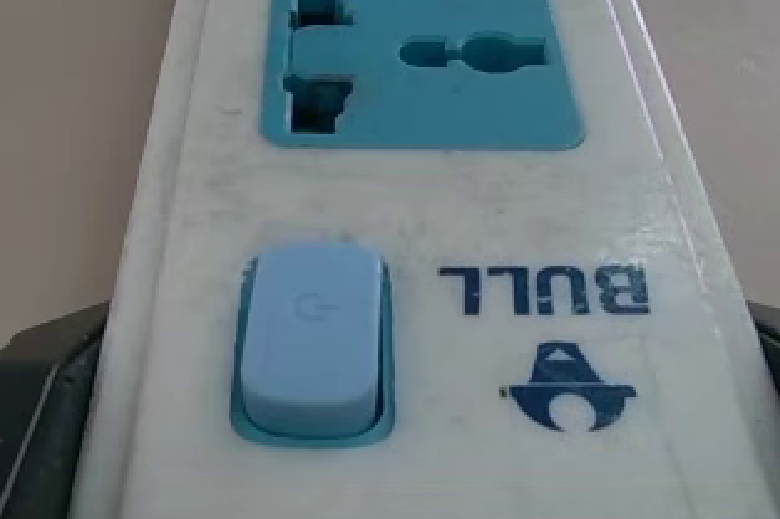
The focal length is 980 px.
Prompt: open gripper how much for the pale blue switch? In cm, please.
Response: 1.1cm.

Prompt: How far off is the power strip from whoever took this picture? In cm, please.
Response: 7.7cm.

Prompt: Roughly how far is the power strip at (435, 438) from the pale blue switch at (314, 314) in the actual scene? In cm, please.
Response: 1.4cm.

Prompt: How far away from the viewer does the pale blue switch sit? In cm, please.
Response: 8.2cm.

